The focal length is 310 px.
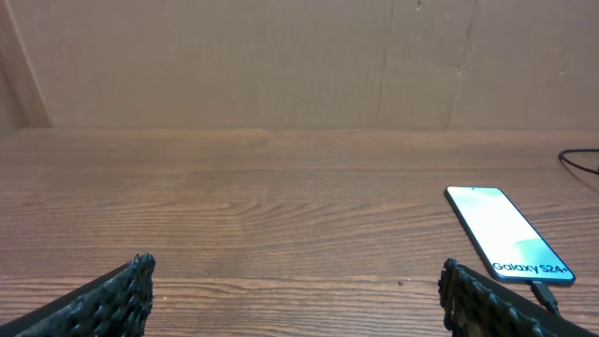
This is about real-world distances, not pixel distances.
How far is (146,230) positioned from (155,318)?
0.12 meters

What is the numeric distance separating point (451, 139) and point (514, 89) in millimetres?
162

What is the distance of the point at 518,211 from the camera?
1.228 feet

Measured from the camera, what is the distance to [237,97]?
0.59 m

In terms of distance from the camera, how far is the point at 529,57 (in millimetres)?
558

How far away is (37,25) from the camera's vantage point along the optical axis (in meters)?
0.53

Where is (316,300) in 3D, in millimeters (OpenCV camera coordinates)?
(15, 120, 278)

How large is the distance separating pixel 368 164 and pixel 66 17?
57.3 centimetres

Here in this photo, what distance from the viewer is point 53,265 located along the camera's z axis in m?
0.31

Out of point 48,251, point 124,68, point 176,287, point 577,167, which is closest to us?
point 176,287

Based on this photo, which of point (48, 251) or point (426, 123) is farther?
point (426, 123)

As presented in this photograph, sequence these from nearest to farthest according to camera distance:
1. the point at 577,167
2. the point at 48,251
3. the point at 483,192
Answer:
1. the point at 48,251
2. the point at 483,192
3. the point at 577,167

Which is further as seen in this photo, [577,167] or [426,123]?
[426,123]

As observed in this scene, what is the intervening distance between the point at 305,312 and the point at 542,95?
63.2 cm

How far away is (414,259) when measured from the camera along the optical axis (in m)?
0.32

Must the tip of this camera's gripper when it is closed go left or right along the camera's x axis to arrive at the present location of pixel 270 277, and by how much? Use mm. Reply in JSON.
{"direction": "left", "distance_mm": 29}

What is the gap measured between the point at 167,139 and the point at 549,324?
1.964ft

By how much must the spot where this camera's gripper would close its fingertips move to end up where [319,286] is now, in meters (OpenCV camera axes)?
(0.019, 0.079, 0.195)

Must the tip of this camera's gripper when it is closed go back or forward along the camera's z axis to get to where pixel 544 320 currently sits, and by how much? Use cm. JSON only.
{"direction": "back", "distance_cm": 3.4}

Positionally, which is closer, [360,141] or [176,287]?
[176,287]

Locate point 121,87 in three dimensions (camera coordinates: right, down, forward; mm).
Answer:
(-344, -157, 579)

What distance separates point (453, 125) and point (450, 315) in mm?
604

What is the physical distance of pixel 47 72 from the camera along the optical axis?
0.56m

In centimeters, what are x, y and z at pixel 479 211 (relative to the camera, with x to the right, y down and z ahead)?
(22.4, 5.2, 37.7)

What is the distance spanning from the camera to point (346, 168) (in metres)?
0.48

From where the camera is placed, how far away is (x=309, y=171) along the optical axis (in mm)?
473

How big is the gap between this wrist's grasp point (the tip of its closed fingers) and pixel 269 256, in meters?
0.24
